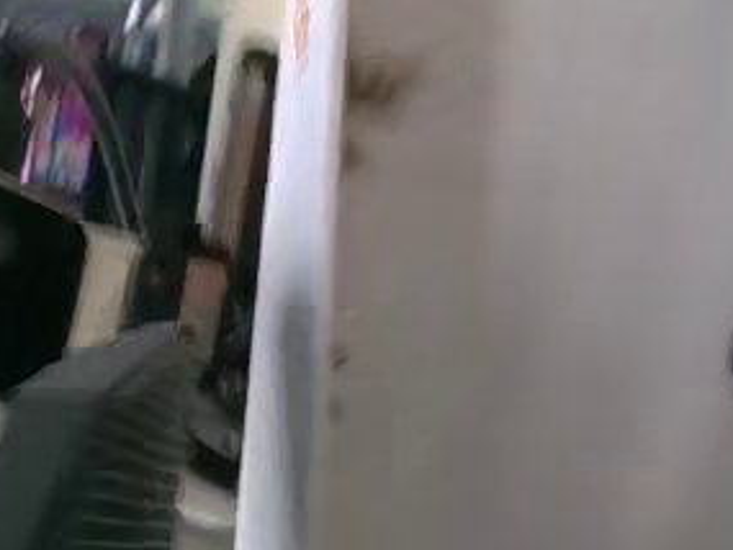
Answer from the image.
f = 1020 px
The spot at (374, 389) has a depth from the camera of 9.7 cm.
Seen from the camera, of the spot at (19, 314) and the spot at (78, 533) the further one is the spot at (19, 314).
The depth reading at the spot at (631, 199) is 10.7 cm.
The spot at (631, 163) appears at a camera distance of 10.7 cm.
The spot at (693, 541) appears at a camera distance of 10.3 cm.
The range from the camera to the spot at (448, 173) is 10.1 cm.
